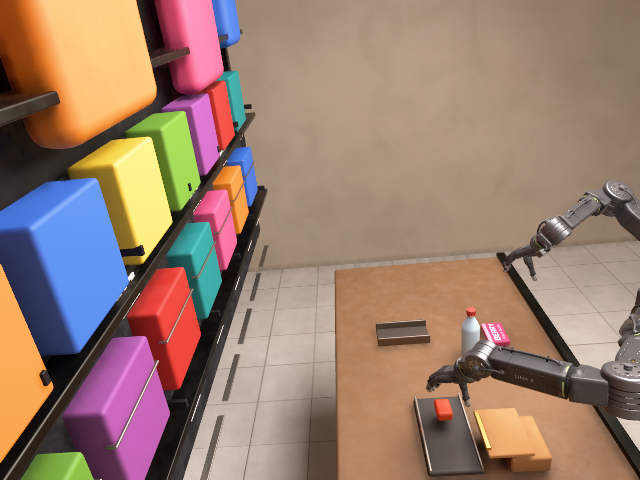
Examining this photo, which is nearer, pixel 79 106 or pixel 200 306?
pixel 79 106

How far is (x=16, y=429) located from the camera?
1.849ft

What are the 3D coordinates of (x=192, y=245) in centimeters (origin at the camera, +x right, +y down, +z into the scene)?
(-32.5, 1.4, 126.8)

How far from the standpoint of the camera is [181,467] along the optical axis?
1.217 m

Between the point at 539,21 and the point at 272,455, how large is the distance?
309.1 cm

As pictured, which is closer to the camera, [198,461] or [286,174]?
[198,461]

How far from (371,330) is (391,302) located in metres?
0.196

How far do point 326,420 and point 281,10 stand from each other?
254.1 cm

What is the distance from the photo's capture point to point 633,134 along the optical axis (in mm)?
3554

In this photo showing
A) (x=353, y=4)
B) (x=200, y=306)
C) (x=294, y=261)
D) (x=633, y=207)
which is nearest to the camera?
(x=200, y=306)

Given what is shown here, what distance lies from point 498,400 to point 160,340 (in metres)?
0.984

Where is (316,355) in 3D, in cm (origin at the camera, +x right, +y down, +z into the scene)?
(-2.1, 70.7, 305.1)

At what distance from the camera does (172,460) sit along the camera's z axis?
3.355 feet

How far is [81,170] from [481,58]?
3.111 meters

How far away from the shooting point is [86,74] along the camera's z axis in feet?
2.515

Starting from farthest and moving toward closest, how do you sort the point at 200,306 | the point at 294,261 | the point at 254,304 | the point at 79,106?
the point at 294,261, the point at 254,304, the point at 200,306, the point at 79,106

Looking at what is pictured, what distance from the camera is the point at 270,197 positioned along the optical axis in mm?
3822

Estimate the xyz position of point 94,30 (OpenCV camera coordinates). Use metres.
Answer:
(-0.364, -0.338, 0.804)

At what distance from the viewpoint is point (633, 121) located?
3.515 m

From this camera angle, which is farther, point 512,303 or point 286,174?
point 286,174

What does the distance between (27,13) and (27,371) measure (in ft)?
1.526

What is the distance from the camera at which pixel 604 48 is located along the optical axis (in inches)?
130.37

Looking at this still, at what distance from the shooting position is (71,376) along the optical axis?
696mm
